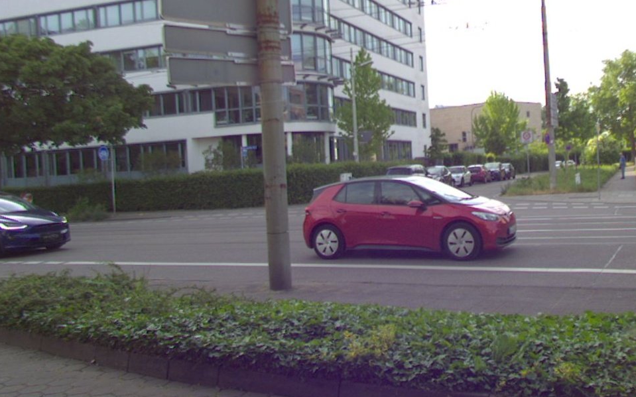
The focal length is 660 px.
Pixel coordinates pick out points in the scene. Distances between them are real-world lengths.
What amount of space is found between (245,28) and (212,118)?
112ft

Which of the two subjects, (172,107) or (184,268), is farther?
(172,107)

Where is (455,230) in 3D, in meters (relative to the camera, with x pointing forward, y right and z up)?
(11.65, 2.47, -0.57)

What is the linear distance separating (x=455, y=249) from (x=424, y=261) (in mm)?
650

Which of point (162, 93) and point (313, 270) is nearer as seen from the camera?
point (313, 270)

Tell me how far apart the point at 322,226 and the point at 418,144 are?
5844cm

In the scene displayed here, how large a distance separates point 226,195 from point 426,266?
22.7m

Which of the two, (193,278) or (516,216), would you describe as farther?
(516,216)

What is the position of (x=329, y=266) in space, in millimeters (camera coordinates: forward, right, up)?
(12455, 244, -1216)

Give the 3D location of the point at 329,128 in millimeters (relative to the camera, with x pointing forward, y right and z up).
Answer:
(43567, 880, 4473)

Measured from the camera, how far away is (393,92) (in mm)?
63528

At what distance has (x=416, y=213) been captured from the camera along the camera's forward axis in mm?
12003

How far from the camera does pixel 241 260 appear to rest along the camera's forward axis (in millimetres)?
14303

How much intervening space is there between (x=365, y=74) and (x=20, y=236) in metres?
27.2

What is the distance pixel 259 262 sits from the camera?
13696 mm

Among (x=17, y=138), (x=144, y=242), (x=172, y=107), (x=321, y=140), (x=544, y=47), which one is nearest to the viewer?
(x=144, y=242)

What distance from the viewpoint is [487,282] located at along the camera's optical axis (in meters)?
9.68

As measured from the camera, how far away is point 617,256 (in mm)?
10837

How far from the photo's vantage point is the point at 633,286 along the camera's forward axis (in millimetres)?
8574

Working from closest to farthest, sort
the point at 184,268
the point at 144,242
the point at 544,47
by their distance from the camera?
the point at 184,268 < the point at 144,242 < the point at 544,47

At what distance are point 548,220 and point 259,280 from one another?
9.92 metres

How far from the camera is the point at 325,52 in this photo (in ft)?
142

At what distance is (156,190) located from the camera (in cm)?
3521
